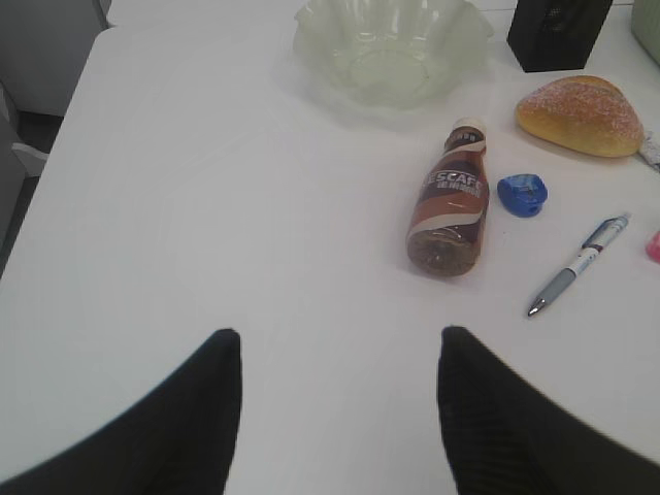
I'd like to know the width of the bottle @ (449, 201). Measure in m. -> 0.054 m
